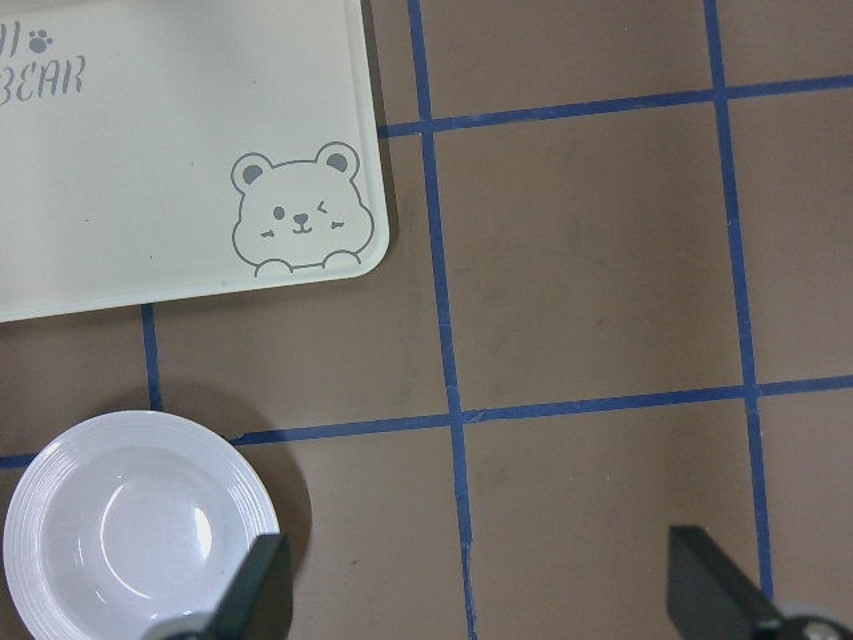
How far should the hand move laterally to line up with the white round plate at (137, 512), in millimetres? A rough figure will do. left: 252
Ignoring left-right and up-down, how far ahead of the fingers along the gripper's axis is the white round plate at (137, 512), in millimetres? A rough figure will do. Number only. 333
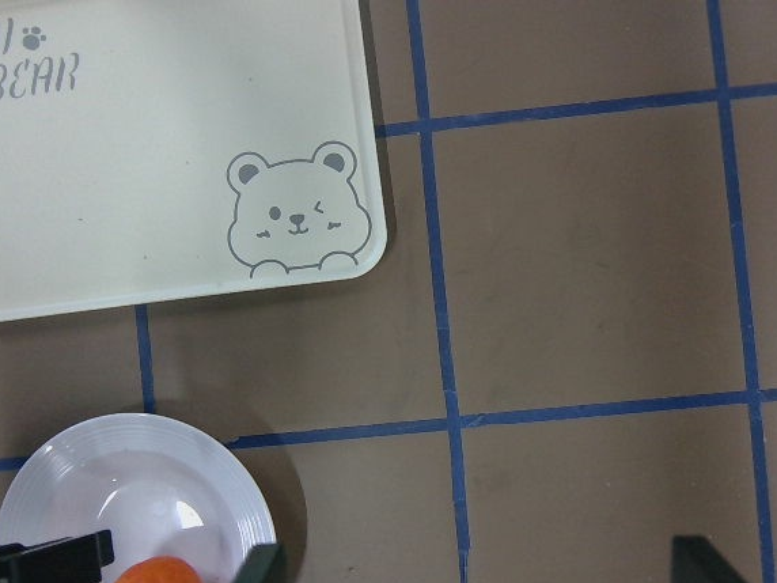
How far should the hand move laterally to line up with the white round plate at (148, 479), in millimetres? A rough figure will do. left: 235
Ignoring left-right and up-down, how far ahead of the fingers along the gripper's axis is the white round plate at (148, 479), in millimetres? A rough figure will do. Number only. 332
